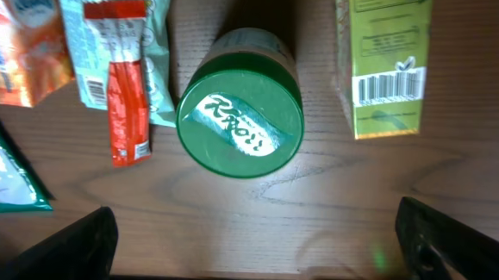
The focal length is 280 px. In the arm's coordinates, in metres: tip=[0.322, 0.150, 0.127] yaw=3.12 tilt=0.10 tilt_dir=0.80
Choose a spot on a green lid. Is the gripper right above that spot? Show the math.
Green lid: at (240, 120)
Going straight down, the gripper lands at: (257, 141)
Error right in the image ≈ -0.008 m
Error up in the image ≈ 0.012 m
Image right, in the arm's axes = (cos(yaw), sin(yaw)) = (cos(3.12), sin(3.12)) = (-1.000, 0.022)
Image up, in the arm's axes = (-sin(yaw), cos(yaw)) = (-0.022, -1.000)
Move = error right · image right + error up · image up = -0.008 · (-1.000, 0.022) + 0.012 · (-0.022, -1.000) = (0.008, -0.012) m
Target = tip + move = (0.322, 0.150) + (0.008, -0.012) = (0.330, 0.138) m
Distance to move = √(0.008² + (-0.012)²) = 0.014 m
Lined up (within 0.02 m)? 0.014 < 0.02, so yes
